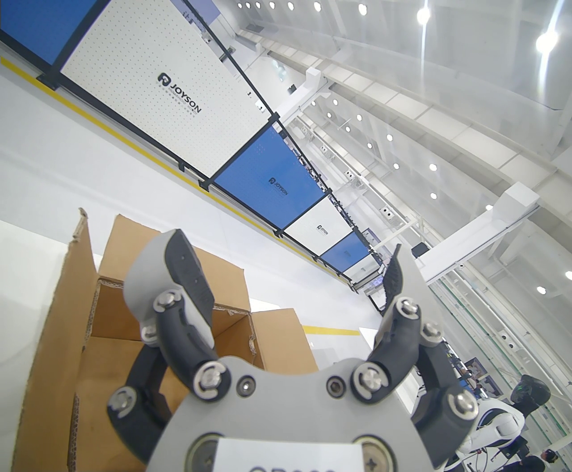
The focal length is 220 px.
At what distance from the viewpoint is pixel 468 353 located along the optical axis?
23.770 ft

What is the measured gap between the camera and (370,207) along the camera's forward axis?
26.370 ft

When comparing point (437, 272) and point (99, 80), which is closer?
point (99, 80)

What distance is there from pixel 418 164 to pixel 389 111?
7.422 feet

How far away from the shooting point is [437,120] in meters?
6.98

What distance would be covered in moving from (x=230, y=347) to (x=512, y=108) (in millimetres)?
8817

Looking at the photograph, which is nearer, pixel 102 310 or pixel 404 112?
pixel 102 310

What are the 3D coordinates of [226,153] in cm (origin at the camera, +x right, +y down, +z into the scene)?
(-72.9, -93.0, 235.5)

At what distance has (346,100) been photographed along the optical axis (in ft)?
26.83

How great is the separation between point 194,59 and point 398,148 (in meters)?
8.18

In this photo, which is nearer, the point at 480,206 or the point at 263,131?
the point at 263,131

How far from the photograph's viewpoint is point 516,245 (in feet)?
22.08

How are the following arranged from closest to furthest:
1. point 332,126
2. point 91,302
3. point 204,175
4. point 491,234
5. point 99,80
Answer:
point 91,302
point 99,80
point 204,175
point 491,234
point 332,126

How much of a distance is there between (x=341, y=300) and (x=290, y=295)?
221.3 centimetres

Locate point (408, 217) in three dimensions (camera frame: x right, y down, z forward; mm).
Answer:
(4393, -733, 8015)

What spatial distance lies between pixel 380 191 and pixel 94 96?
8473mm

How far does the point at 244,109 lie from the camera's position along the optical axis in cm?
209.7

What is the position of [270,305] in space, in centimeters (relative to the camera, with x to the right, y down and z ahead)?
(-8.7, 28.7, 88.5)

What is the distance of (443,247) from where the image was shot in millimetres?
6680

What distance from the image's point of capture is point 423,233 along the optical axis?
25.720ft

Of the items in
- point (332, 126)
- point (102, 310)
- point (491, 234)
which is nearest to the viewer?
point (102, 310)

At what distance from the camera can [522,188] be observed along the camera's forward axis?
5.33 m

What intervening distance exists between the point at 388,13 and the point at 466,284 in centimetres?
930.4
